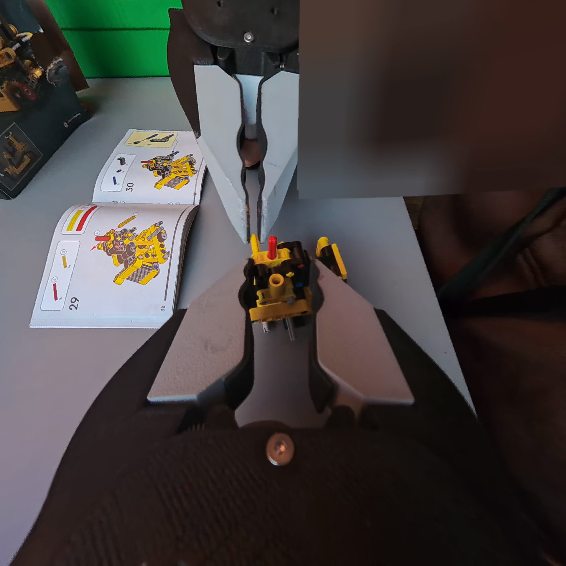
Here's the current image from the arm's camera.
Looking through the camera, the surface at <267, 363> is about 162 mm away.
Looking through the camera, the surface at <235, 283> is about 108 mm away.
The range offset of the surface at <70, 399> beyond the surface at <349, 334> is 67 mm.
